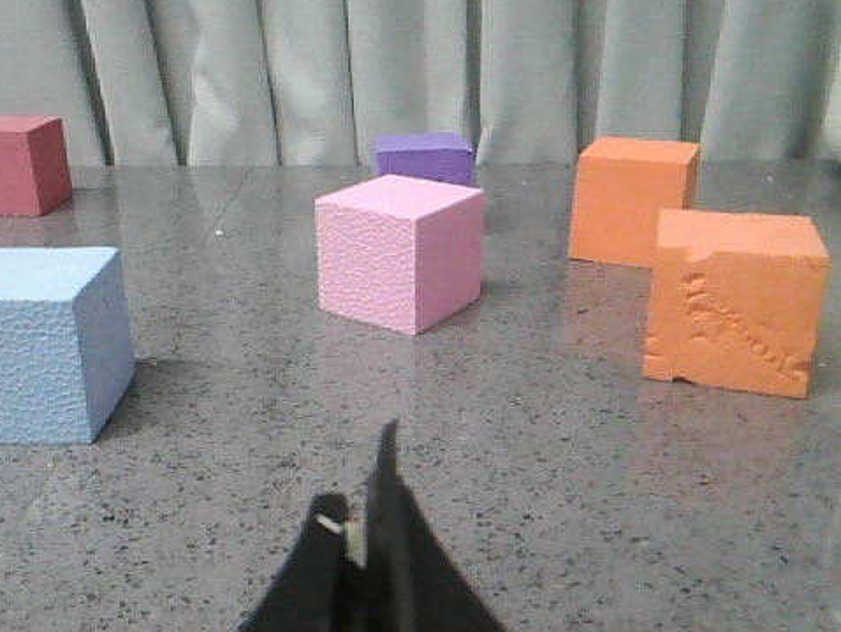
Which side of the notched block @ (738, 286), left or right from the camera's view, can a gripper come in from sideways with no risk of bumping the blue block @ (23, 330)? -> Right.
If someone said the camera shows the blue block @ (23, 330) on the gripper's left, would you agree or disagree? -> Agree.
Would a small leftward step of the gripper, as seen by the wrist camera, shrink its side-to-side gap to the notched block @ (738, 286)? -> No.
